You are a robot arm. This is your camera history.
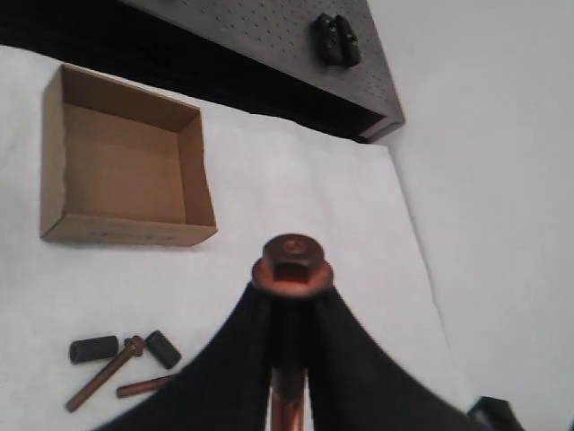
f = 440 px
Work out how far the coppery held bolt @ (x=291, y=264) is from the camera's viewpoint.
Approximately 4.0 inches.
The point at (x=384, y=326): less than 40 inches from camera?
Yes.
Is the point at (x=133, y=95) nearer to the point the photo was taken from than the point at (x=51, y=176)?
No.
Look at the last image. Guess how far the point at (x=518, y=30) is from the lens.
Approximately 27.6 inches.
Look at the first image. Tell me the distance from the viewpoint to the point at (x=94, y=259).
Approximately 15.4 inches.
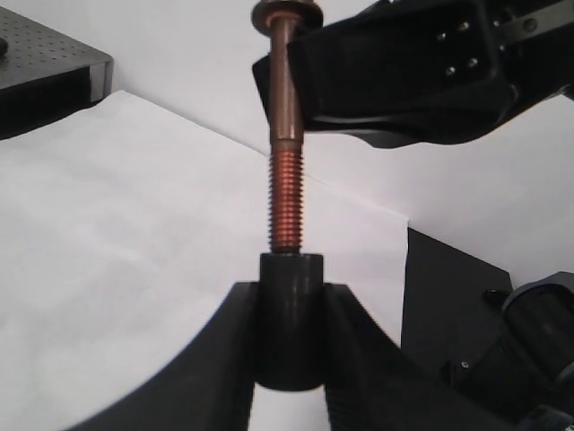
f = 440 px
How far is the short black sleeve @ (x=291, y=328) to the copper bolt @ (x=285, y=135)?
Approximately 2.0 inches.
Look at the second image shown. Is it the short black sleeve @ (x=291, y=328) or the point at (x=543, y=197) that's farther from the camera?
The point at (x=543, y=197).
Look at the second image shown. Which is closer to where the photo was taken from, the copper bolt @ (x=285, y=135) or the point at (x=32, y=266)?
The copper bolt @ (x=285, y=135).
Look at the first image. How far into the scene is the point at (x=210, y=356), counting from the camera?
Approximately 3.1 inches.
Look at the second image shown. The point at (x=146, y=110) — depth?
Approximately 30.4 inches.
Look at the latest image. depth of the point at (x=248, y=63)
Approximately 28.0 inches.
